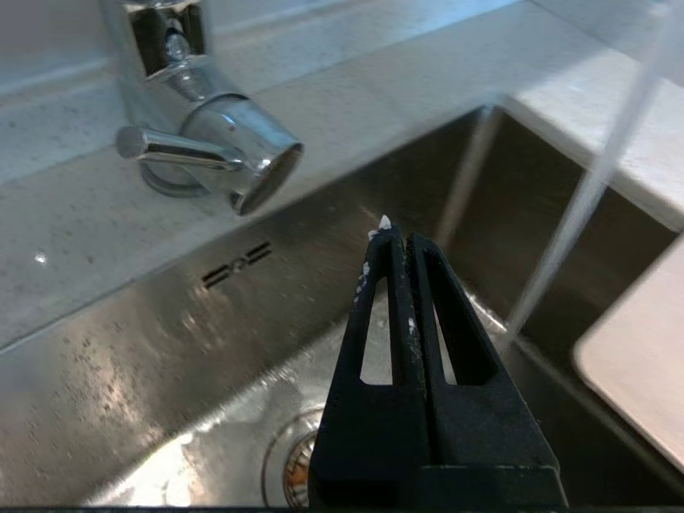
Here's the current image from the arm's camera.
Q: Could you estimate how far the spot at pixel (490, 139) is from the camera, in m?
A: 0.422 m
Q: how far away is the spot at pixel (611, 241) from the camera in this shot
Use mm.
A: 365 mm
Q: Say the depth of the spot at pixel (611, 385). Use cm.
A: 23.1 cm
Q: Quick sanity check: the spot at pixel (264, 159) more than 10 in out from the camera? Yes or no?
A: no
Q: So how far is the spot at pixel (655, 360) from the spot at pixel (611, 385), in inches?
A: 1.5 in
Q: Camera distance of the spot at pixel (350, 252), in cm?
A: 42.1 cm
